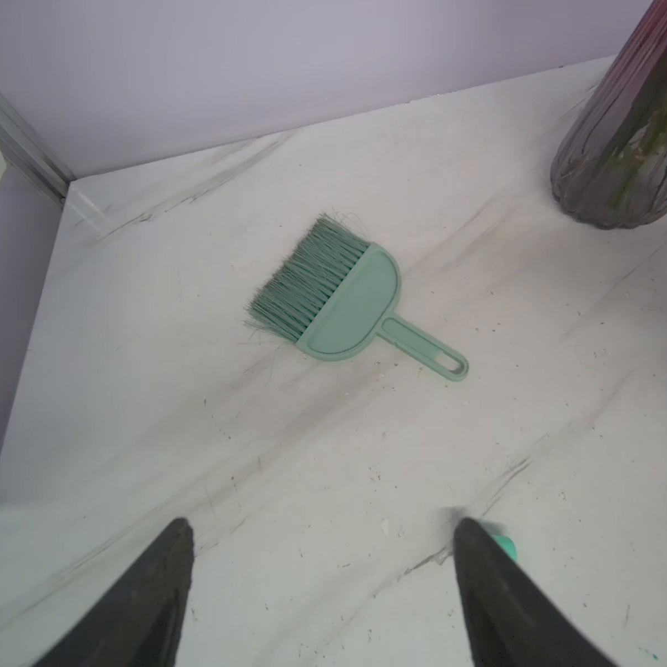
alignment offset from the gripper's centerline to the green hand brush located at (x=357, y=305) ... 2.6 cm right; 4.8 cm down
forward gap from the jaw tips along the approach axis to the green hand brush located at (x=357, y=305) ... 25.0 cm
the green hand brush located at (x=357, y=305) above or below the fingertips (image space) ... above
